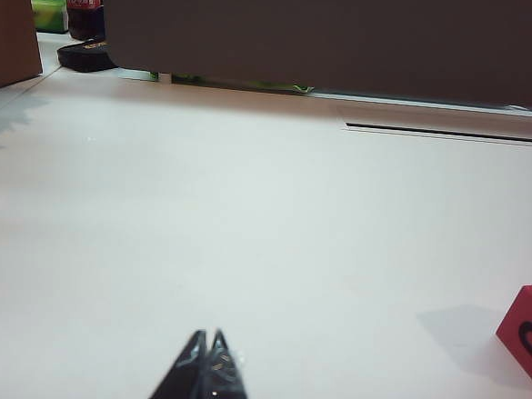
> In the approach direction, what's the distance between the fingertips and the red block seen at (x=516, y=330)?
146 mm
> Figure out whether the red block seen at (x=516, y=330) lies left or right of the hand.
right
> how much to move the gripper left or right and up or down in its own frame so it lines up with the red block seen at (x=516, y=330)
right by 200 mm / down by 159 mm
